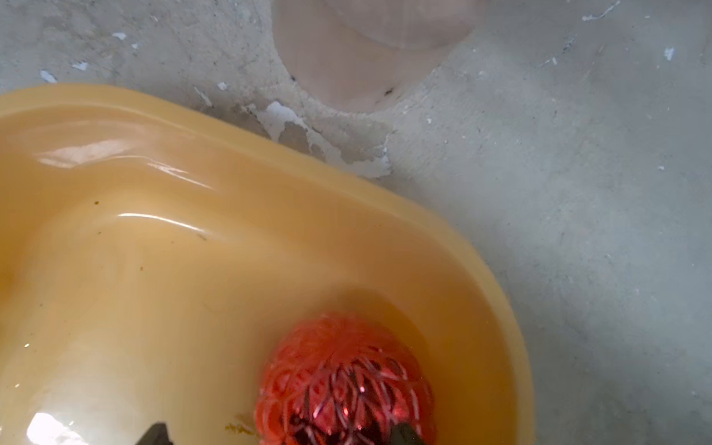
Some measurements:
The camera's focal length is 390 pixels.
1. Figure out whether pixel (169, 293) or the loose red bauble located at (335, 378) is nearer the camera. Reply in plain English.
The loose red bauble located at (335, 378) is nearer the lens.
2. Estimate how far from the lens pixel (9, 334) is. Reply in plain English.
Looks like 11.0 centimeters.
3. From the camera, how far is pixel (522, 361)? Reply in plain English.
Depth: 11.4 centimeters.
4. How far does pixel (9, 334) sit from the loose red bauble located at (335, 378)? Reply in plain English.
It comes to 10.9 centimeters.
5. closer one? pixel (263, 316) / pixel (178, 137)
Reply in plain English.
Going with pixel (178, 137).
